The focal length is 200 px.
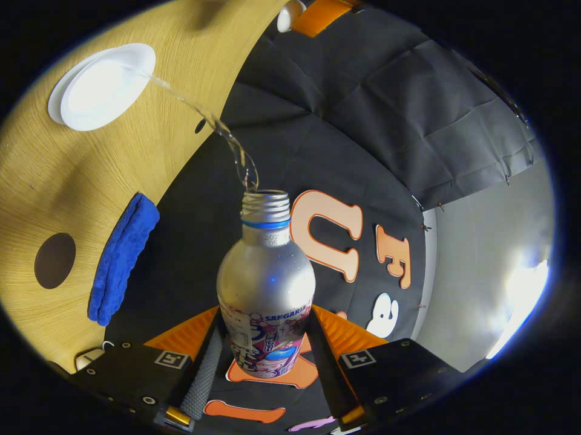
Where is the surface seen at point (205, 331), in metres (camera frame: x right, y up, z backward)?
(-0.049, -0.079, -0.090)

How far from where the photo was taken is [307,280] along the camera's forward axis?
0.10m

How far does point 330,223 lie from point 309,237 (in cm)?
10.4

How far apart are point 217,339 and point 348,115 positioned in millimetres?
856

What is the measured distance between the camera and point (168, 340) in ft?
0.23

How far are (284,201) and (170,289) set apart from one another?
1.429 ft

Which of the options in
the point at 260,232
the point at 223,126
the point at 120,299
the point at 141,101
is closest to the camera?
the point at 260,232

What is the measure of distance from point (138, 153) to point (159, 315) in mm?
420

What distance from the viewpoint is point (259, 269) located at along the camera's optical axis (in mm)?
94

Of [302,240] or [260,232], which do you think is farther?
[302,240]

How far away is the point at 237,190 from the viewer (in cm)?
52.2

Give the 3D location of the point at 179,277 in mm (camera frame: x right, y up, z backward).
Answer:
(-260, -162, -388)

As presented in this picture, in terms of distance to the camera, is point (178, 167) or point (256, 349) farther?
point (178, 167)

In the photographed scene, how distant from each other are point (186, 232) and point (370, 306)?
0.68m

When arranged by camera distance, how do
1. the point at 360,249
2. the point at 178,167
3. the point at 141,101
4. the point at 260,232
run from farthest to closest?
1. the point at 360,249
2. the point at 178,167
3. the point at 141,101
4. the point at 260,232

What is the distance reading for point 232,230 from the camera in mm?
483

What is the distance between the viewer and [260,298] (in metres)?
0.09

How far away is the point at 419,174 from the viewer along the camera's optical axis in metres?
0.87

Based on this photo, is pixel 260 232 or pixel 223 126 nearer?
pixel 260 232

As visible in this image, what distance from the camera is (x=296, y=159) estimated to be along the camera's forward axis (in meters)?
0.65

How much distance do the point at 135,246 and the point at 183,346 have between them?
40.1 cm

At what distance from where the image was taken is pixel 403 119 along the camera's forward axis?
595 mm

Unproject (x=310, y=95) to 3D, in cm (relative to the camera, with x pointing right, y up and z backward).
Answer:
(9.9, 53.6, -61.6)
